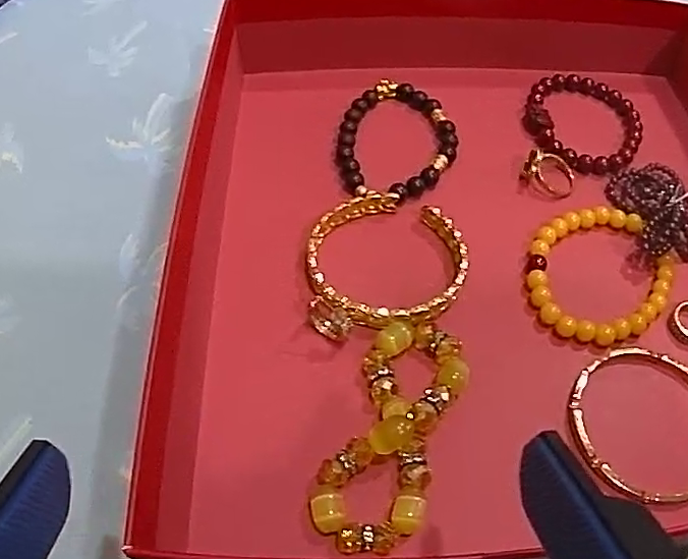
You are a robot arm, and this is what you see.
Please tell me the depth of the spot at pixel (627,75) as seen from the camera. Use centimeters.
Depth: 29.9 cm.

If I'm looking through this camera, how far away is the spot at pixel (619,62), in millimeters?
The spot at pixel (619,62) sits about 294 mm away.

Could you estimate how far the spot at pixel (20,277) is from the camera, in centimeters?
Approximately 23.5 cm.

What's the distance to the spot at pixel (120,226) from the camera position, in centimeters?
25.0 cm or so.

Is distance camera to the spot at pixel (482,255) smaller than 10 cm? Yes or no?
No

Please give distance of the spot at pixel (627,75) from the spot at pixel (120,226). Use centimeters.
Approximately 26.6 cm.

